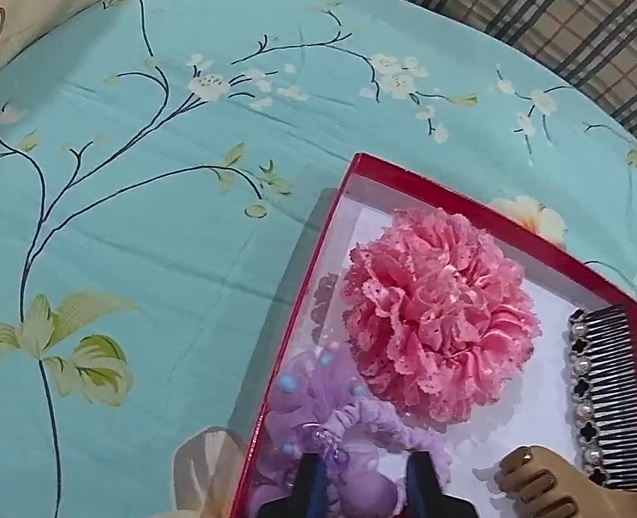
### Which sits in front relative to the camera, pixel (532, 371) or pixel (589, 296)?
Pixel (532, 371).

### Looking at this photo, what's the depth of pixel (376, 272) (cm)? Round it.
About 17 centimetres.

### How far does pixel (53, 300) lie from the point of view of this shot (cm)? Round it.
About 16 centimetres.

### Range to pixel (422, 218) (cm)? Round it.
About 20 centimetres.

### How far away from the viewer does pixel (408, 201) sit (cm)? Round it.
About 23 centimetres.

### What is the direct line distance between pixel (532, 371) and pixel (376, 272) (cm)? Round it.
About 11 centimetres.

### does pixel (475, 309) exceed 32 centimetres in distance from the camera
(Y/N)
N.

